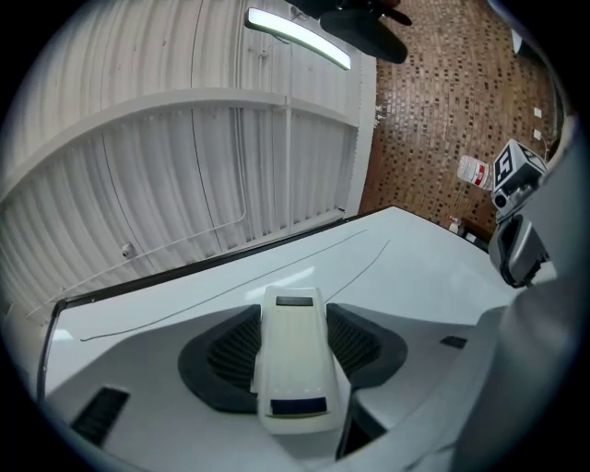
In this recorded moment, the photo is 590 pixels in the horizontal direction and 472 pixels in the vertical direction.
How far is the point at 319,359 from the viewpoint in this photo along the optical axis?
7.2 centimetres

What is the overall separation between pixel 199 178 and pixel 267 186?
0.786 meters

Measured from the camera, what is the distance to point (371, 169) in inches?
79.60

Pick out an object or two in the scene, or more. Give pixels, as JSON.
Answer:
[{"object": "white toy van", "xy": [292, 369]}]

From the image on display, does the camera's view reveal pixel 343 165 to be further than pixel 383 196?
Yes

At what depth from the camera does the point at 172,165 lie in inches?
36.94

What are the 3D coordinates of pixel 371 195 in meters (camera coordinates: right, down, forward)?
(1.272, -0.610, 2.164)

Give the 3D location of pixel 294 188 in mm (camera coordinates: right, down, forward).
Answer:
(-23, -617, 1934)

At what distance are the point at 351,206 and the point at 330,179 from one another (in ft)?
2.130

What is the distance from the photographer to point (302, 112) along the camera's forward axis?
4.717 ft

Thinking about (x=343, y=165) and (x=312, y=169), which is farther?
(x=343, y=165)

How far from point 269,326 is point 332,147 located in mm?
2569

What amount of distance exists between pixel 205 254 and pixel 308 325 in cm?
171.6

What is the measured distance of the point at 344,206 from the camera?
2701 millimetres

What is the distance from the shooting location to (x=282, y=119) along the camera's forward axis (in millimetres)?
1433

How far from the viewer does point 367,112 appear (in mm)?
1678

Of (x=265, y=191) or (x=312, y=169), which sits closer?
(x=265, y=191)

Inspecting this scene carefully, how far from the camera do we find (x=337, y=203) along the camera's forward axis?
107.41 inches
